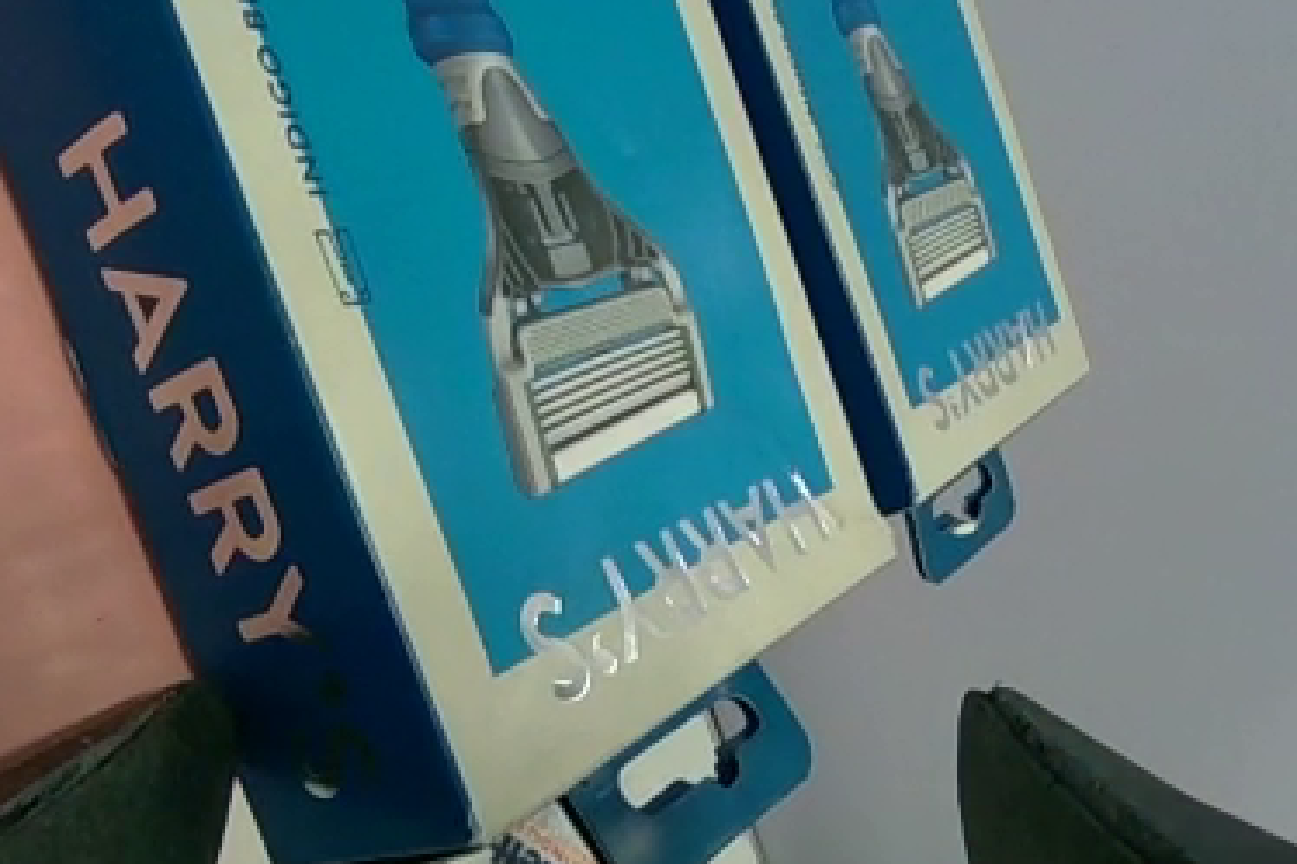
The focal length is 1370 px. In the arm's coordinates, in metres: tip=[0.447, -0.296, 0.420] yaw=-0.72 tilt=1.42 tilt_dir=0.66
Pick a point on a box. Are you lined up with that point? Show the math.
Box: at (331, 22)
Spot straight below the gripper: (568, 714)
Gap right in the image ≈ -0.044 m
Gap up in the image ≈ 0.067 m
Image right, in the arm's axes = (cos(yaw), sin(yaw)) = (cos(-0.72), sin(-0.72)) = (0.752, -0.659)
Image up, in the arm's axes = (-sin(yaw), cos(yaw)) = (0.659, 0.752)
Move = gap right * image right + gap up * image up = -0.044 * (0.752, -0.659) + 0.067 * (0.659, 0.752) = (0.011, 0.079) m
Goal = tip + move = (0.447, -0.296) + (0.011, 0.079) = (0.458, -0.217) m
Distance to move = sqrt(0.011^2 + 0.079^2) = 0.080 m
Lined up (within 0.02 m)? 0.080 >= 0.02, so no
